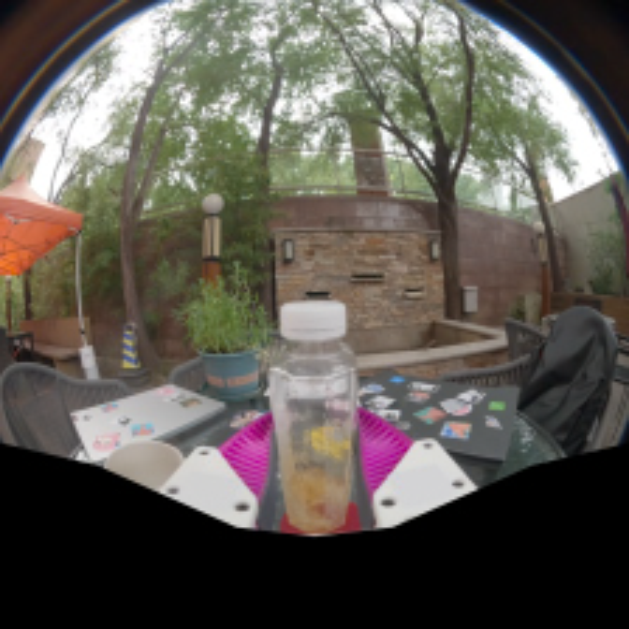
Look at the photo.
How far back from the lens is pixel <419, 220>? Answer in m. 3.277 m
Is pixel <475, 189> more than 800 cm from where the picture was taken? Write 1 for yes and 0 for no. 0
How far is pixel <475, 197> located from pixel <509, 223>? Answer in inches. 40.3 in
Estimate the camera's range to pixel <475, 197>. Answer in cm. 330.1 cm
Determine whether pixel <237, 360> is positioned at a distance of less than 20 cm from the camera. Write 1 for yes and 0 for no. 0
